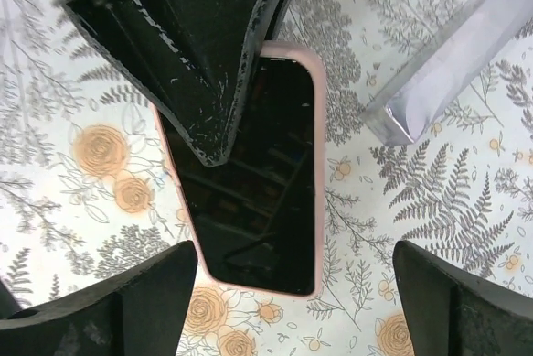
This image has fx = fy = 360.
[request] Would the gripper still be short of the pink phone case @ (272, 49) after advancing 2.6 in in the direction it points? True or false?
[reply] false
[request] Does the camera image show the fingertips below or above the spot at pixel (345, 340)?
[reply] above
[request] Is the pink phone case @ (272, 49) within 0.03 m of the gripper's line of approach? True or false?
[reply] false
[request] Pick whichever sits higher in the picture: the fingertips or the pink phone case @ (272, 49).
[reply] the pink phone case @ (272, 49)
